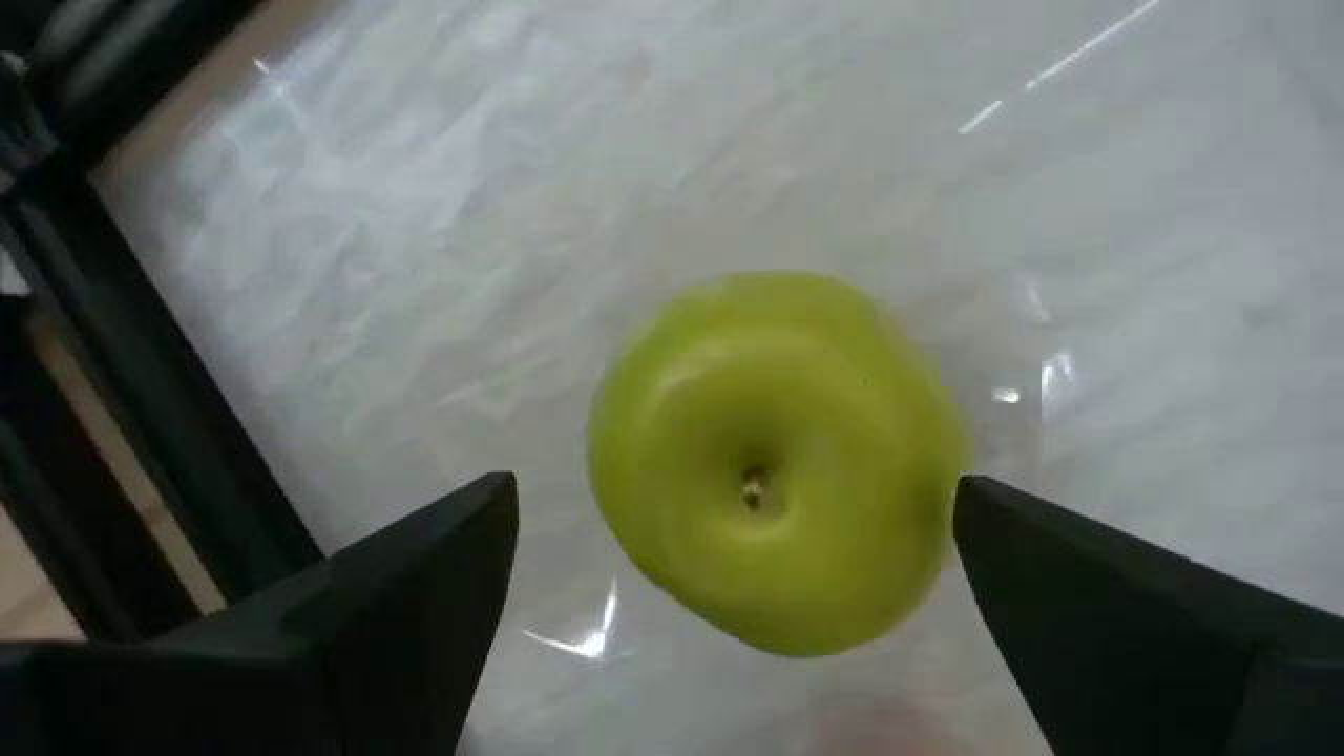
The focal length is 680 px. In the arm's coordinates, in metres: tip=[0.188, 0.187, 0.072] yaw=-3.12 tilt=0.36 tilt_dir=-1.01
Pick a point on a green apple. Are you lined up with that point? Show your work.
Green apple: pixel (771, 488)
Where the gripper would land: (756, 471)
Gap right in the image ≈ 0.003 m
Gap up in the image ≈ -0.003 m
Image right, in the arm's axes = (cos(yaw), sin(yaw)) = (cos(-3.12), sin(-3.12)) = (-1.000, -0.022)
Image up, in the arm's axes = (-sin(yaw), cos(yaw)) = (0.022, -1.000)
Move = gap right * image right + gap up * image up = 0.003 * (-1.000, -0.022) + (-0.003) * (0.022, -1.000) = (-0.003, 0.003) m
New position = tip + move = (0.188, 0.187) + (-0.003, 0.003) = (0.185, 0.190) m
Length of the move = sqrt((-0.003)^2 + 0.003^2) = 0.004 m
Lined up (within 0.02 m)? 0.004 < 0.02, so yes
